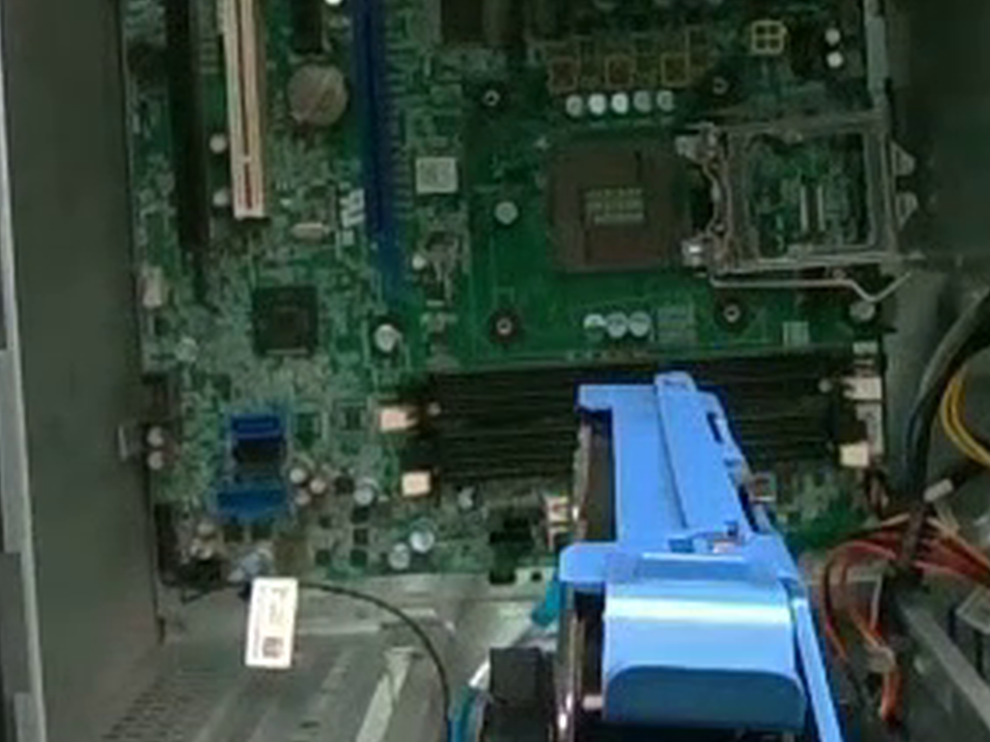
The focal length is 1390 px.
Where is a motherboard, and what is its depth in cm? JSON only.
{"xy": [498, 127], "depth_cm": 45.4}
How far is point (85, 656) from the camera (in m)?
0.393
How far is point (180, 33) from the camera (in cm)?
45.0
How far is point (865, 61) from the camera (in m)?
0.455
